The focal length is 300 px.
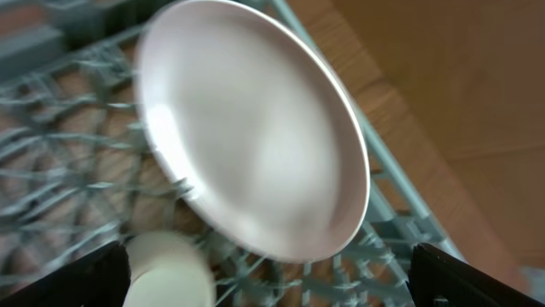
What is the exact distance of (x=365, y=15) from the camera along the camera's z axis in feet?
1.287

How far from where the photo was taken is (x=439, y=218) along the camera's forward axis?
1.355ft

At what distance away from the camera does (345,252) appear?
327 millimetres

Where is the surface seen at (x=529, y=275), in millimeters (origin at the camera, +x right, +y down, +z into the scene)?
(393, 186, 455)

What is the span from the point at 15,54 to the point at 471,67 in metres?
0.437

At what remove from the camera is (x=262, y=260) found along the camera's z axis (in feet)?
0.969

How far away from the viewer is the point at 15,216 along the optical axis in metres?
0.227

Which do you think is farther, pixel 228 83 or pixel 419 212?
pixel 419 212

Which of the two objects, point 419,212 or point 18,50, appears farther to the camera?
point 419,212

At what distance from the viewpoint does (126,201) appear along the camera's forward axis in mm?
261

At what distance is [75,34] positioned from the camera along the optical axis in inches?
9.22

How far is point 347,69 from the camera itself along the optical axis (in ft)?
1.316

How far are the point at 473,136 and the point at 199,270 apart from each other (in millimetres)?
382

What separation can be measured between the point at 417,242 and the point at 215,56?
266 millimetres

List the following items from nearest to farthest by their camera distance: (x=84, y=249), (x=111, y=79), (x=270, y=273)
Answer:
(x=84, y=249), (x=111, y=79), (x=270, y=273)

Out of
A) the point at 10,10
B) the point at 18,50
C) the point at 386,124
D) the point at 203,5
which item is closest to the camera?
the point at 203,5

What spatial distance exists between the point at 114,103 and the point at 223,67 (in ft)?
0.468

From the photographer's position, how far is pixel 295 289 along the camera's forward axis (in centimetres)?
30.2

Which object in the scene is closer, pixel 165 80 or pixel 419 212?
pixel 165 80

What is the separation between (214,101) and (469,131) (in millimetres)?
350

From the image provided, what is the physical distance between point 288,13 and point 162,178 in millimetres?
188

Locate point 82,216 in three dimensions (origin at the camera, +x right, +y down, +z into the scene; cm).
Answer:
(-16.0, 5.3, 24.4)

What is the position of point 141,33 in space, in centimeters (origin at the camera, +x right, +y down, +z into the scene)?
(-12.8, -11.7, 28.2)
